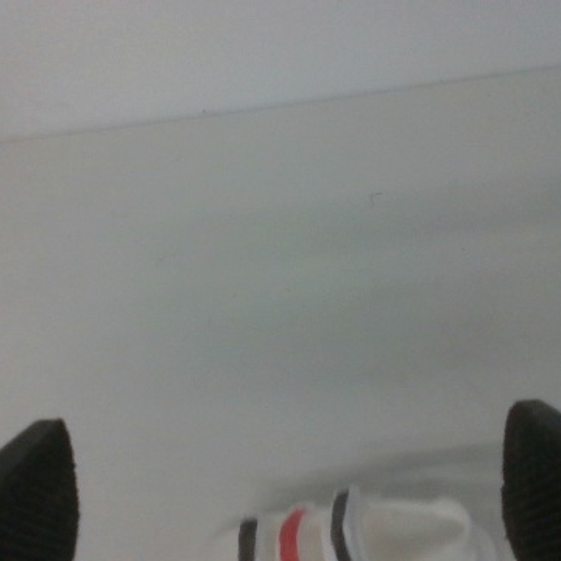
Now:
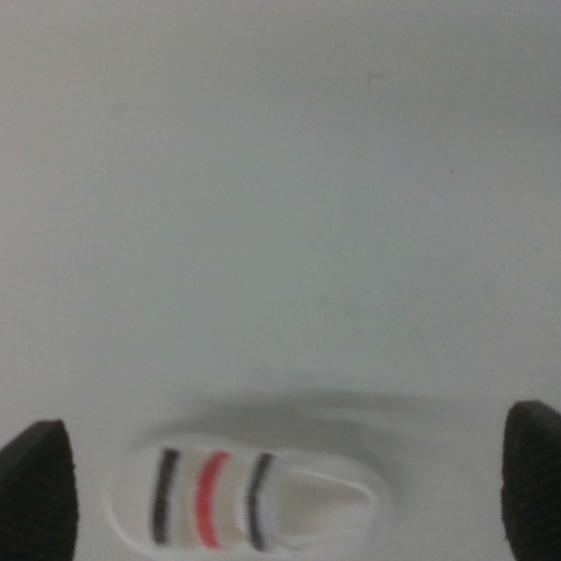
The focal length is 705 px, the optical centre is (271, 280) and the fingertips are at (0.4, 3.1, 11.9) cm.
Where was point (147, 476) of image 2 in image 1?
[231, 553]
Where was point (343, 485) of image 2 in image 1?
[431, 515]
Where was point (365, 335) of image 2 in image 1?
[421, 397]
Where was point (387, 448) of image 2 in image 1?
[470, 497]
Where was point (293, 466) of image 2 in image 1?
[373, 501]
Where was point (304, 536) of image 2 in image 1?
out of view
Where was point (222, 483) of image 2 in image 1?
[304, 535]
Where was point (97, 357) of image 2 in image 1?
[168, 460]
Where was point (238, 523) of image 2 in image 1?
out of view
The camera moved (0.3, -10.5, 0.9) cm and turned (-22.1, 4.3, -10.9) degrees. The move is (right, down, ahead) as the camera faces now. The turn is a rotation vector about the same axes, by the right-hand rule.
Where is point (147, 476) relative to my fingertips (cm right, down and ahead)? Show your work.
Match in image 1: (231, 553)
Lens distortion: small
Without the rotation = (231, 553) rotated by (22.1, -4.3, 10.9) degrees = (159, 255)
Shift in y = 255 - 476 = -221 px
Pixels from centre = 255 - 280 = -25 px
Depth = (focal length * move down - pixels from centre * move ahead) / shift = (705 * (-10.5) - (-25) * 0.9) / (-221) = (-7402.5 - (-22.5)) / (-221) = -7380 / (-221) = 33.4 cm
Right of the camera = (x - centre x) * depth / focal length = (147 - 271) * 33.4 / 705 = -5.9 cm
Down from the camera = (y - centre y) * depth / focal length = (476 - 280) * 33.4 / 705 = 9.3 cm
Offset = (right, down, depth) - fingertips = (-5.9, 9.3, 33.4) - (0.4, 3.1, 11.9) = (-6.3, 6.2, 21.5) cm
If I closed now, would that point be between the fingertips? no
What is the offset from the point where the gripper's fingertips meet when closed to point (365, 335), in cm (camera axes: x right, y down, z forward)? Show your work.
Match in image 1: (421, 397)
Lens distortion: small
Without the rotation = (421, 397) rotated by (22.1, -4.3, 10.9) degrees = (368, 145)
Shift in y = 145 - 335 = -190 px
Pixels from centre = 145 - 280 = -135 px
Depth = (focal length * move down - pixels from centre * move ahead) / shift = (705 * (-10.5) - (-135) * 0.9) / (-190) = (-7402.5 - (-121.5)) / (-190) = -7281 / (-190) = 38.3 cm
Right of the camera = (x - centre x) * depth / focal length = (365 - 271) * 38.3 / 705 = 5.1 cm
Down from the camera = (y - centre y) * depth / focal length = (335 - 280) * 38.3 / 705 = 3.0 cm
Offset = (right, down, depth) - fingertips = (5.1, 3.0, 38.3) - (0.4, 3.1, 11.9) = (4.7, -0.1, 26.4) cm
If I closed now, would that point be between the fingertips? no
